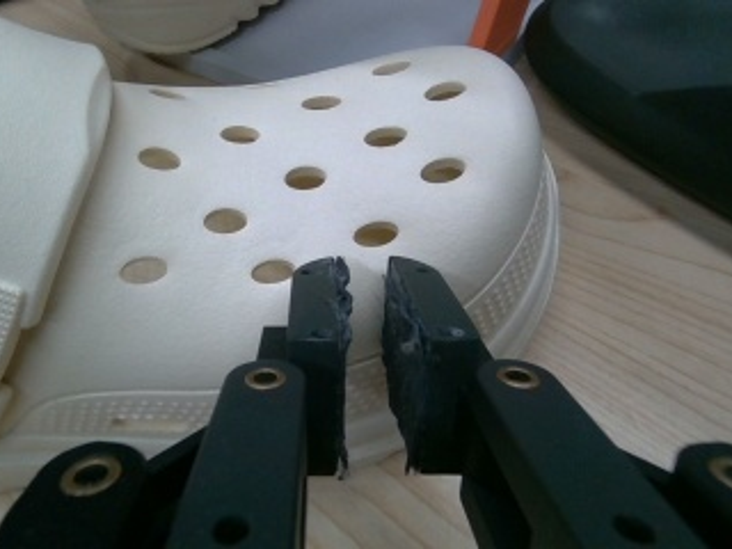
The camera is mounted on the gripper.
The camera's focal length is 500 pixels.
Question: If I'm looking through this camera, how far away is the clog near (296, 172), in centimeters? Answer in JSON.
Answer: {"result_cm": 13}

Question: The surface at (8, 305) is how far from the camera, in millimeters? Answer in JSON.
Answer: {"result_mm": 85}

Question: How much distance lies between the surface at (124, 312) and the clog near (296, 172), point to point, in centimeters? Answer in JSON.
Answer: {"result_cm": 6}

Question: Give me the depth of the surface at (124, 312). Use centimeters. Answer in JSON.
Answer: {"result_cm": 10}

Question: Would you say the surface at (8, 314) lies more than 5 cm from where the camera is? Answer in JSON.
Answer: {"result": true}

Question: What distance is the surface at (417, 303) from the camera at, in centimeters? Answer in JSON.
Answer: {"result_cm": 8}

